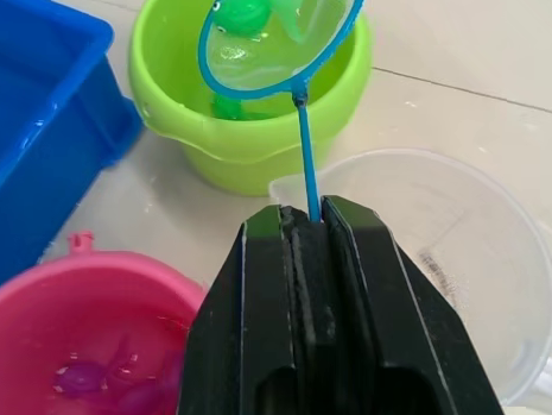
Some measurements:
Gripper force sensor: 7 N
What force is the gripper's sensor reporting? 7 N
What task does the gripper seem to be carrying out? Scooping toys with a net
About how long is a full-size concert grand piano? About 2.7 metres
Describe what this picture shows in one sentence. A black gripper holds a small blue net with a green toy in it, surrounded by green, pink, blue and clear plastic containers on a pale floor.
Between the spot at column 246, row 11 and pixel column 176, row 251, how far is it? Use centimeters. 13.5
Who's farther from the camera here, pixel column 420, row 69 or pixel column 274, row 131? pixel column 420, row 69
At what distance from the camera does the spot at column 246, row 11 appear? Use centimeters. 18.5
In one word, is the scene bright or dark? Bright
